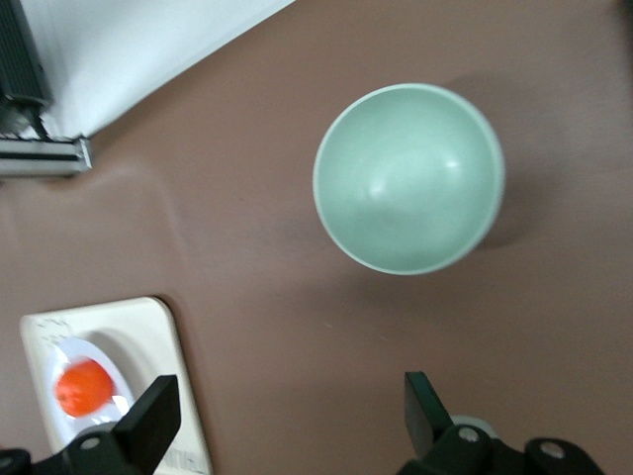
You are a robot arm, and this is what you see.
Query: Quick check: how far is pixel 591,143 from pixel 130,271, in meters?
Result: About 0.527 m.
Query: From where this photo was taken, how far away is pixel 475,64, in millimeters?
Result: About 288 mm.
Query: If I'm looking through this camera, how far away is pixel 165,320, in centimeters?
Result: About 48.2 cm.
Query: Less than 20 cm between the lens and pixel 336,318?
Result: No.
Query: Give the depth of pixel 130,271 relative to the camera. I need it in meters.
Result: About 0.520 m.
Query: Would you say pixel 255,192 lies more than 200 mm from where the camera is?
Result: Yes.
